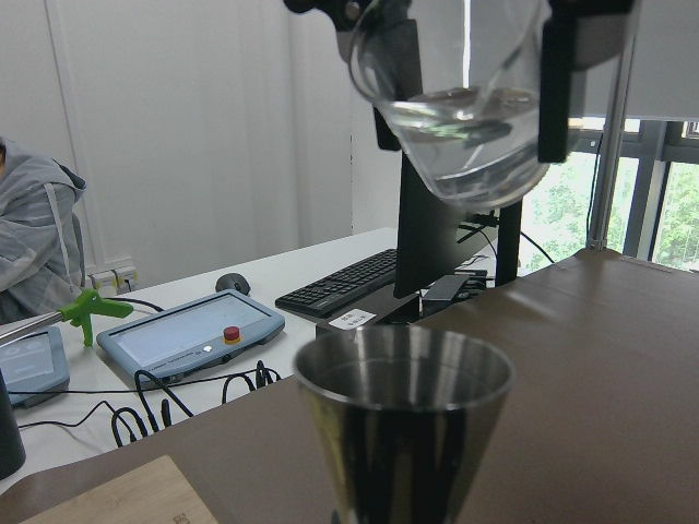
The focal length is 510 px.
Q: What distance separates point x=196, y=309 from the camera?
A. 1060 millimetres
B. 293 millimetres
C. 557 millimetres
D. 2017 millimetres
A: A. 1060 millimetres
Q: which is deeper point x=152, y=338 or point x=72, y=430
A. point x=72, y=430
B. point x=152, y=338
A: B. point x=152, y=338
Q: Point x=400, y=284 and point x=182, y=304: which is further from the camera?
A. point x=182, y=304
B. point x=400, y=284
A: A. point x=182, y=304
Q: Which one is less deep in the scene, point x=141, y=263 or point x=57, y=240?
A. point x=141, y=263
B. point x=57, y=240
A: B. point x=57, y=240
Q: Estimate, in the real 3D scene, the distance from point x=141, y=263 to point x=182, y=304.
A. 2330 millimetres
B. 3505 millimetres
C. 1549 millimetres
A: C. 1549 millimetres
